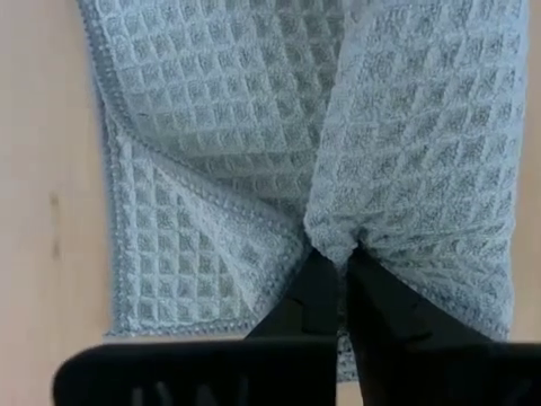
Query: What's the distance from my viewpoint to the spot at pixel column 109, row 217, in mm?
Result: Maybe 119 mm.
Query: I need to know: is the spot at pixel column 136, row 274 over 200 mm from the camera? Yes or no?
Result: no
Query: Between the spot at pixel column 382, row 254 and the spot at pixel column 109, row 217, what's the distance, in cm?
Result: Around 8.5 cm.
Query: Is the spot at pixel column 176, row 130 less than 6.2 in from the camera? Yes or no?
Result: yes
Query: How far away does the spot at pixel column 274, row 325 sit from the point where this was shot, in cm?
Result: It's 6.2 cm away.
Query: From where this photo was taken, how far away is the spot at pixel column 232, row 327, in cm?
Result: Estimated at 11.7 cm.
